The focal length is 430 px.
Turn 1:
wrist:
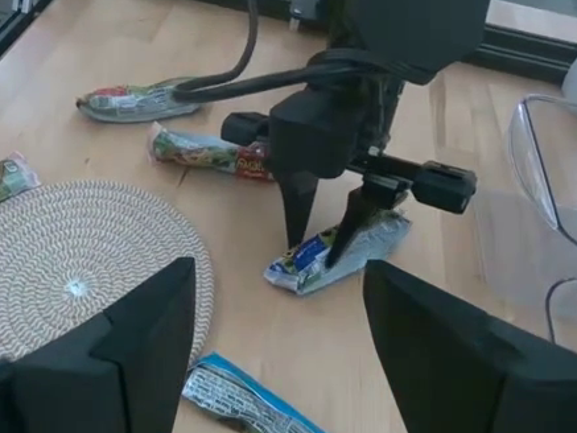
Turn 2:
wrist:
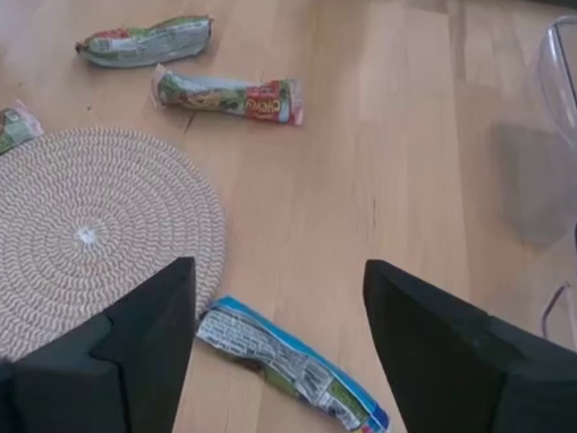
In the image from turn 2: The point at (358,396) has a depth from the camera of 9.9 inches.
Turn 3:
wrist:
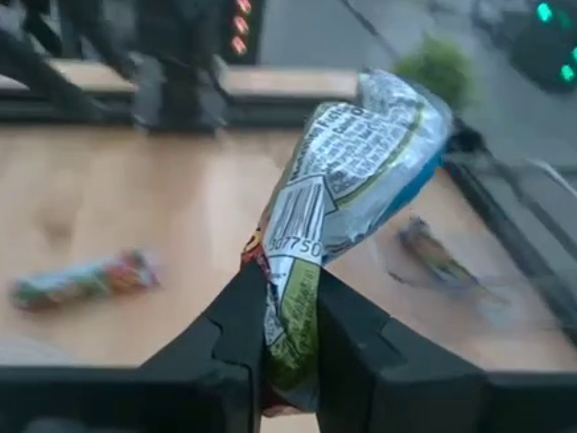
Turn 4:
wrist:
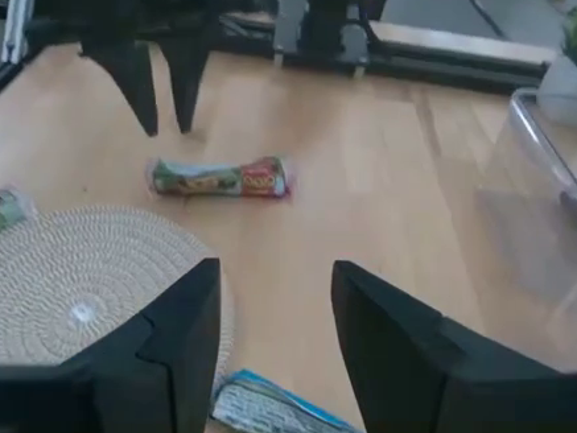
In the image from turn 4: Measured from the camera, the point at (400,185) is 17.0 inches away.
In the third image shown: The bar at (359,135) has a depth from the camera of 4.8 inches.
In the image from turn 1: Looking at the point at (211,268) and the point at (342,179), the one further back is the point at (342,179).
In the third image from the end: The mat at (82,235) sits 11.4 inches from the camera.
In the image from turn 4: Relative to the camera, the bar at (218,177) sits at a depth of 14.3 inches.
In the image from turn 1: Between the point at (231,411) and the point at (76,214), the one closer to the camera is the point at (231,411).
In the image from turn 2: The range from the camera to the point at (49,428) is 1.5 inches.
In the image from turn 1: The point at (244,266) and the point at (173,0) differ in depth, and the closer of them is the point at (244,266).
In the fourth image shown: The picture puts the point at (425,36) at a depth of 27.1 inches.
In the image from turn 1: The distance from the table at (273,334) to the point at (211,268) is 2.7 inches.
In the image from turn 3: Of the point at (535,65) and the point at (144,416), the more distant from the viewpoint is the point at (535,65).
